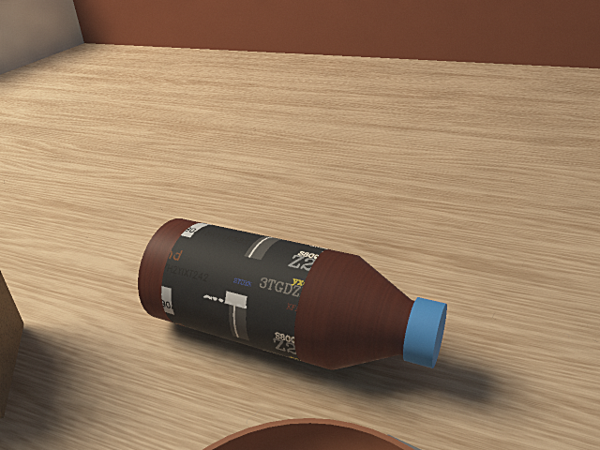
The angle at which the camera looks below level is 32°.
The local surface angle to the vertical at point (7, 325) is 0°.
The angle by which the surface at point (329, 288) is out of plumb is 60°.
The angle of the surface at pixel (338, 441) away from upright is 21°.
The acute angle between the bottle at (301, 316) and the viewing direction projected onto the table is 64°.
